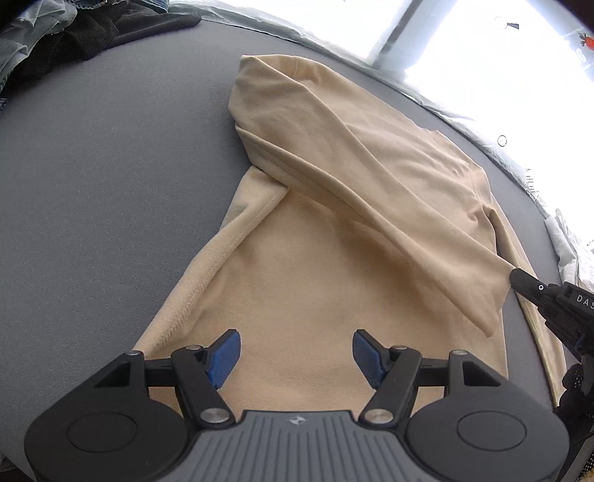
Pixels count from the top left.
Prompt: How far does the grey table seen at (92, 185) lie from the point of view of this shot?
Response: approx. 18.2 centimetres

Prompt: How far does the beige long-sleeved shirt seen at (334, 241) lie from the point of view of this shot?
Response: approx. 22.5 centimetres

Prompt: How far does the point at (482, 346) lie from the point of view of this shot?
Response: approx. 23.6 centimetres

Prompt: How far does the point at (91, 225) lie from the point of view of this shot?
Response: approx. 17.0 centimetres

Prompt: How far does the point at (178, 119) lie from the point of view of this shot?
Response: approx. 23.8 centimetres

Prompt: How far does the point at (231, 288) lie from the point of view of this shot?
Response: approx. 18.4 centimetres

